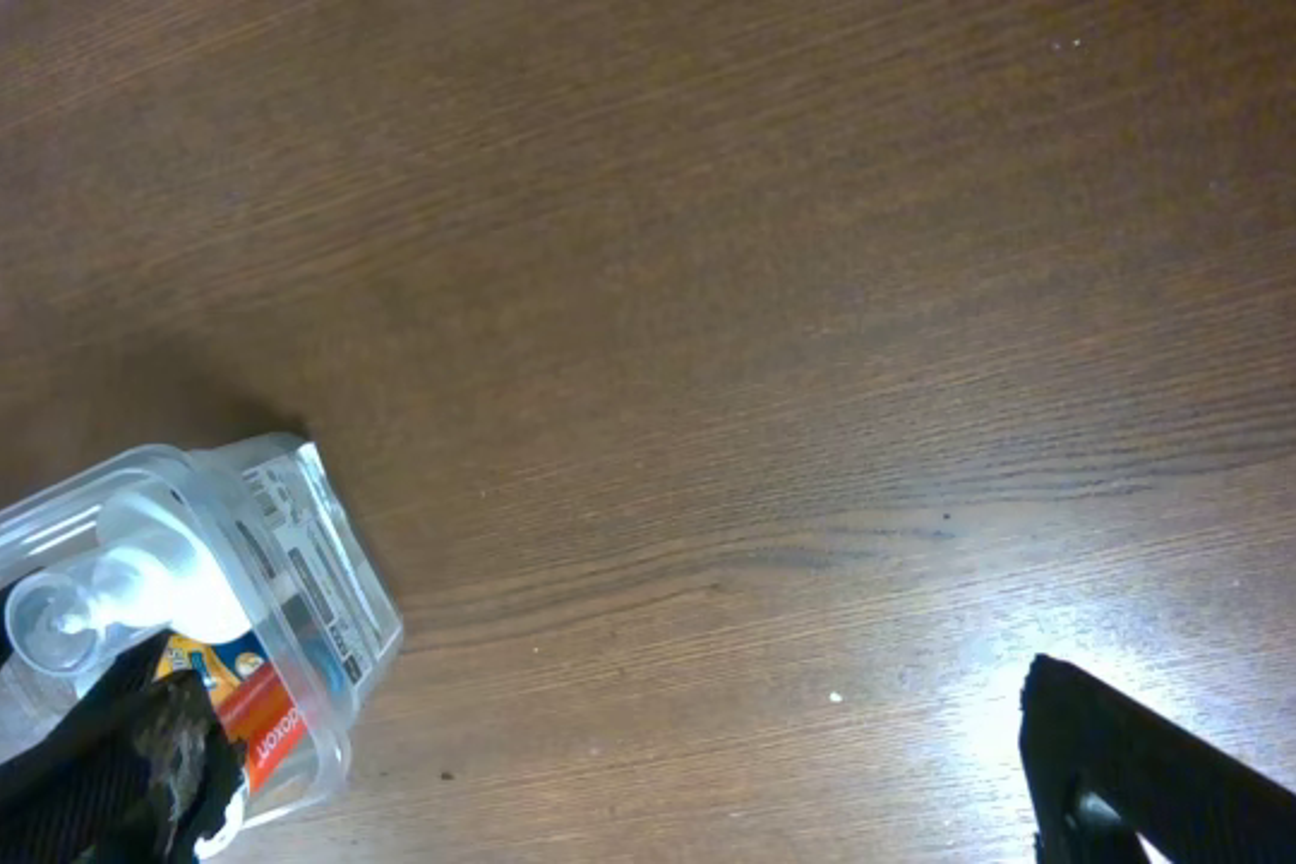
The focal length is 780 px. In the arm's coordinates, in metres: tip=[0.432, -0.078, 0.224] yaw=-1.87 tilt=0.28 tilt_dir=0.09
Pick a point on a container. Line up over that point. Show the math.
Container: pixel (255, 536)
Going straight down, the gripper lands at: (652, 423)
Gap right in the picture ≈ -0.131 m
Gap up in the picture ≈ -0.030 m
Picture right, in the arm's axes = (cos(yaw), sin(yaw)) = (cos(-1.87), sin(-1.87)) = (-0.295, -0.956)
Picture up, in the arm's axes = (-sin(yaw), cos(yaw)) = (0.956, -0.295)
Move = gap right × picture right + gap up × picture up = -0.131 × (-0.295, -0.956) + (-0.030) × (0.956, -0.295) = (0.010, 0.134) m
Target = tip + move = (0.432, -0.078) + (0.010, 0.134) = (0.442, 0.056) m
Distance to move = √(0.010² + 0.134²) = 0.134 m
Lined up to begin with (within 0.02 m)? 0.134 ≥ 0.02, so no
